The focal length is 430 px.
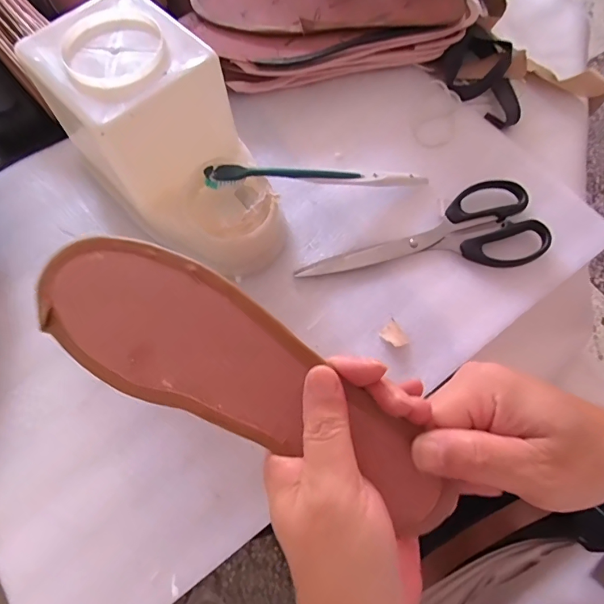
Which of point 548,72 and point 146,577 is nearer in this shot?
point 146,577

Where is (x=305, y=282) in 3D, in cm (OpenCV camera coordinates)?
(0.3, -1.5, 34.1)

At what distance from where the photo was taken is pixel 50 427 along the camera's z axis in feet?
1.004

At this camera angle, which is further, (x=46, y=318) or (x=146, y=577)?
(x=146, y=577)

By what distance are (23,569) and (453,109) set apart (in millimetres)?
490

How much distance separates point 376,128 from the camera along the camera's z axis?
15.76 inches

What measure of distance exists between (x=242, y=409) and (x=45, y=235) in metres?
0.255

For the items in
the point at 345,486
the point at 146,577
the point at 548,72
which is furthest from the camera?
the point at 548,72

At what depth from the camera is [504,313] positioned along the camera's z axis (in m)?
0.331

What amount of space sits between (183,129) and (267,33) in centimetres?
16.9

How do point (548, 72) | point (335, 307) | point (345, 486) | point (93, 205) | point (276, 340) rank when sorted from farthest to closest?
point (548, 72)
point (93, 205)
point (335, 307)
point (276, 340)
point (345, 486)

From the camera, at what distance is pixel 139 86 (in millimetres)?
278

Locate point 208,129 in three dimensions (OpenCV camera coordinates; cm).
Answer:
(-6.7, -12.2, 30.8)

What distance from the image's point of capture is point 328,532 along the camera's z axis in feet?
0.619

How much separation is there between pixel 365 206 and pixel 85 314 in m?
0.233

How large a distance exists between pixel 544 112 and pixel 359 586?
17.12 inches

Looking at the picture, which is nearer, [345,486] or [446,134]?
[345,486]

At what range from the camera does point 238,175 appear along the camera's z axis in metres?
0.324

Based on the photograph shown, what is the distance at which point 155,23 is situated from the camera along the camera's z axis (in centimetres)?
29.5

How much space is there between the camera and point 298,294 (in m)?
0.338

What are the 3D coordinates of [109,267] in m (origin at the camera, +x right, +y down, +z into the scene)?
(-0.106, -0.019, 0.239)

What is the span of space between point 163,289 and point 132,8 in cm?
21.2

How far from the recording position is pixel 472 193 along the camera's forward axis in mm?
374
